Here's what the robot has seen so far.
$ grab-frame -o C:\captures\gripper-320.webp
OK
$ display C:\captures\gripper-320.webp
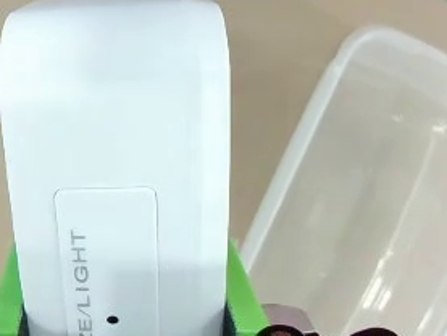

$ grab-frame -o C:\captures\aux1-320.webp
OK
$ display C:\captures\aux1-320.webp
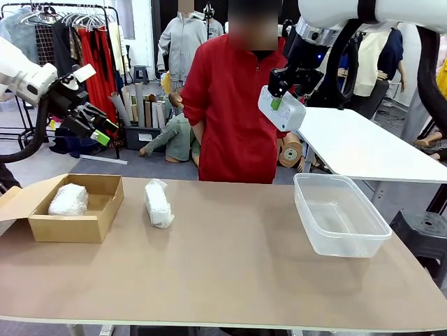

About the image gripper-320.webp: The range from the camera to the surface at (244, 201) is 56.6cm.
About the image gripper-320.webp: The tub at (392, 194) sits 58.9cm from the camera.
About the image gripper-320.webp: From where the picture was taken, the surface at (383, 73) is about 57.0cm away.
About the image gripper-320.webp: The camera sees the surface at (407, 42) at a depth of 46.8cm.
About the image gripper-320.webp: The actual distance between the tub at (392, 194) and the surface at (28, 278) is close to 52.3cm.
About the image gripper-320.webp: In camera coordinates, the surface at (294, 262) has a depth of 58.4cm.
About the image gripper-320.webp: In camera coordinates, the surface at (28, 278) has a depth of 11.3cm.
